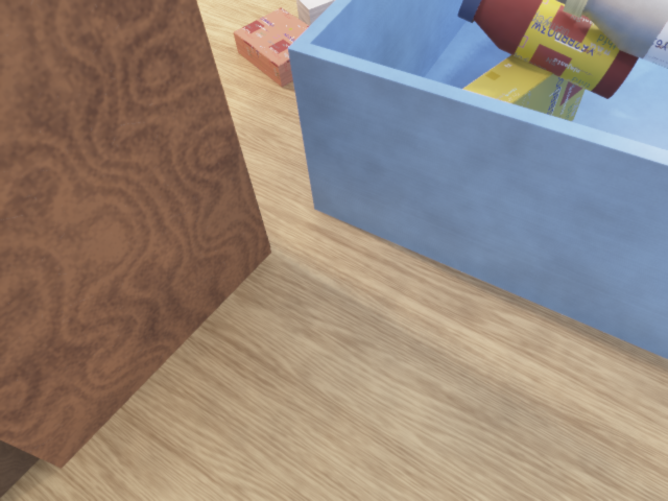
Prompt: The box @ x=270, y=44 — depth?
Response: About 0.598m.

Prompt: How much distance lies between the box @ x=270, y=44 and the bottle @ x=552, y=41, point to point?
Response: About 0.314m.

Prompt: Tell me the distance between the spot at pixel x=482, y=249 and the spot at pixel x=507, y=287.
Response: About 0.044m.

